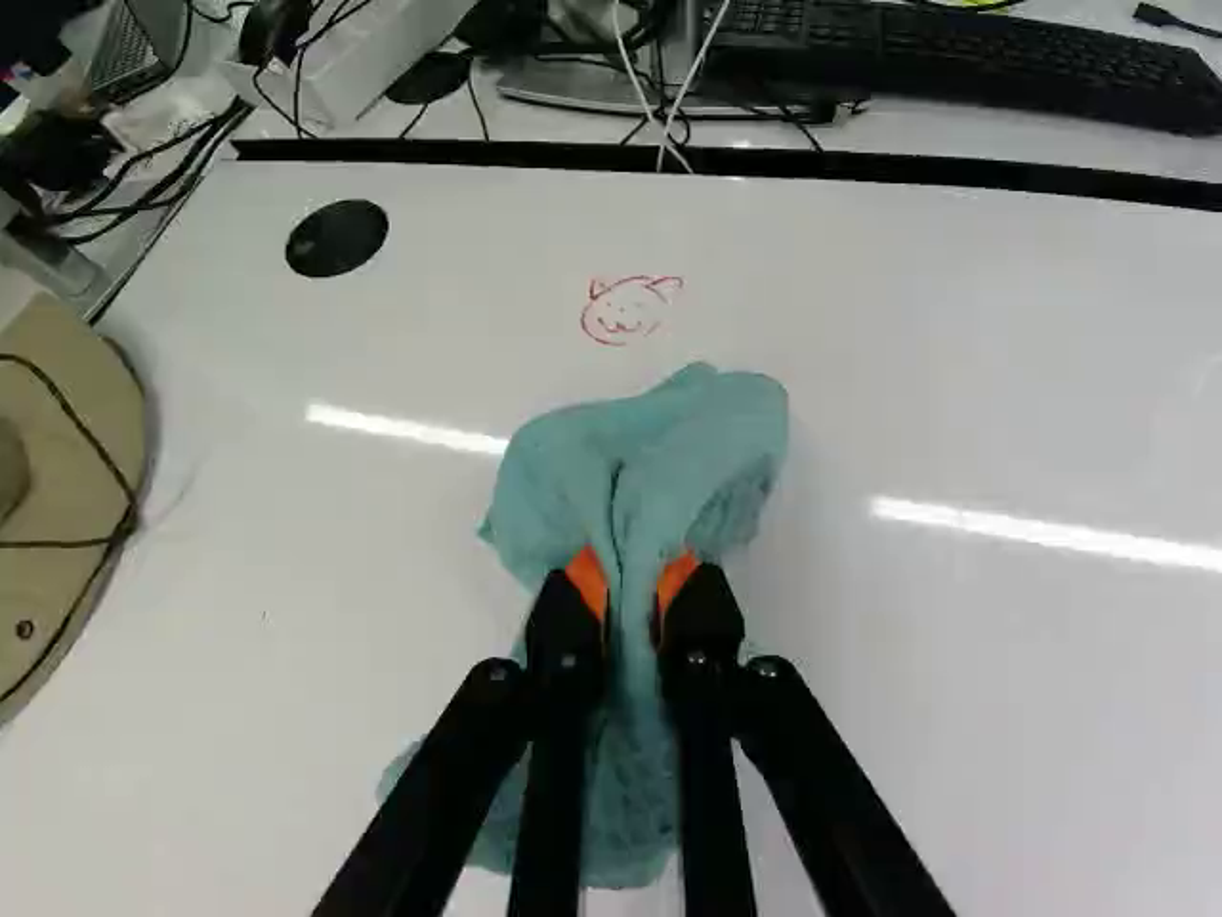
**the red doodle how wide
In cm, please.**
6.3 cm

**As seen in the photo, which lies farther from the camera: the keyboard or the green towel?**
the keyboard

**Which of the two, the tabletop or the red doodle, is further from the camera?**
the red doodle

